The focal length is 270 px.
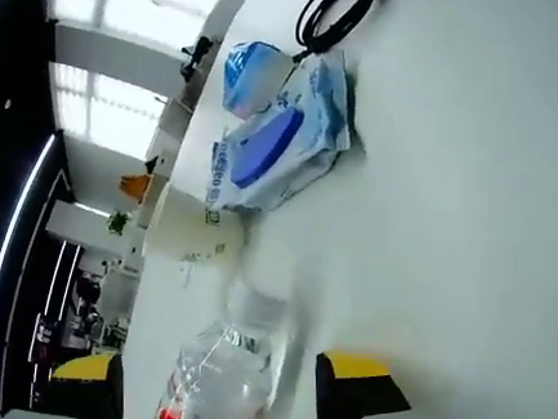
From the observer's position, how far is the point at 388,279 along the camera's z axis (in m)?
0.120

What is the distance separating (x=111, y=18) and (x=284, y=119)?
3049mm

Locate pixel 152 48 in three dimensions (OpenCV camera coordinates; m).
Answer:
(-1.244, -1.765, 2.333)

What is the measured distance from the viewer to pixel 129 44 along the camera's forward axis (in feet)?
7.311

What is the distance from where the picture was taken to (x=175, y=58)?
2.462 meters

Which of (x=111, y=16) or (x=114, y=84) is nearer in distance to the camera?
(x=111, y=16)

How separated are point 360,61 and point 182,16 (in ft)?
8.858

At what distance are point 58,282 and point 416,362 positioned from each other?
552.6 cm

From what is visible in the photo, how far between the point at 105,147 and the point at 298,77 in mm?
4714

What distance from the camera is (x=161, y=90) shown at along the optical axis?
9.406 ft

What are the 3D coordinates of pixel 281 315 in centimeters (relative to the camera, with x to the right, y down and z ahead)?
(0.3, 6.9, 17.1)

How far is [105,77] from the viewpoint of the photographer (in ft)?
8.661

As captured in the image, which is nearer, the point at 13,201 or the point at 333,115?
the point at 333,115

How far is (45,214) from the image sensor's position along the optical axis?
3621 millimetres

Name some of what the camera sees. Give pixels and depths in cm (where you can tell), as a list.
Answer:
- coiled black cable (340, 5)
- blue lid (263, 147): 25.2 cm
- clear plastic bottle (205, 399)
- blue pack (254, 76): 30.5 cm
- white table (489, 224)

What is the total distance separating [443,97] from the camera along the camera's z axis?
119 mm

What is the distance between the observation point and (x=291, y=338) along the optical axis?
0.157 meters

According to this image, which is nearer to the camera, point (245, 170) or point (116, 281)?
point (245, 170)
